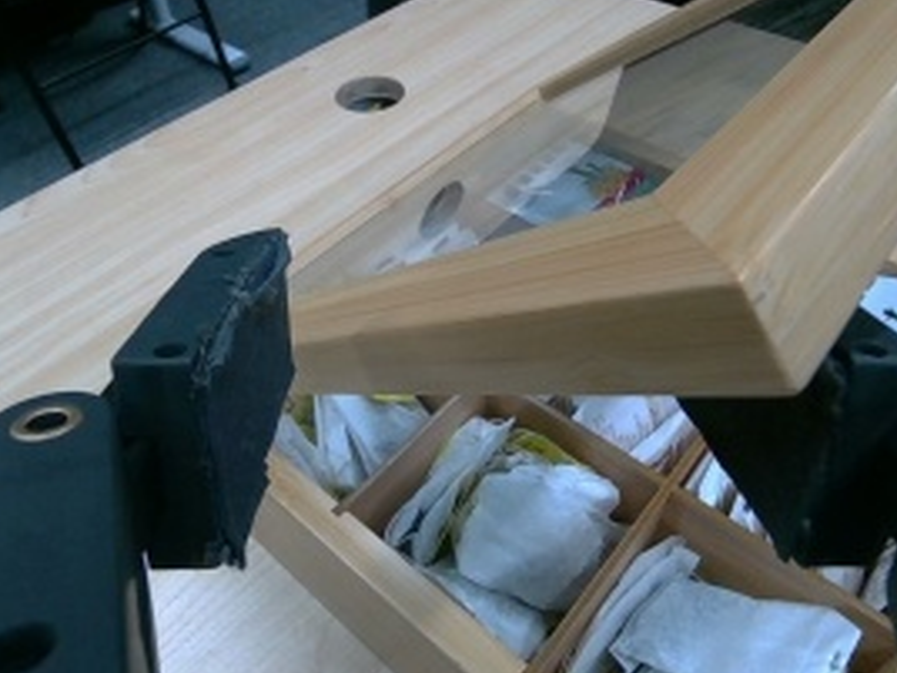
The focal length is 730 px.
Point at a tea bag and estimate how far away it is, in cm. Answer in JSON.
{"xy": [714, 644], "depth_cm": 18.9}
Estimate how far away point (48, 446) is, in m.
0.069
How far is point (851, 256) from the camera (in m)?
0.078
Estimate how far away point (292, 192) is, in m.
0.439
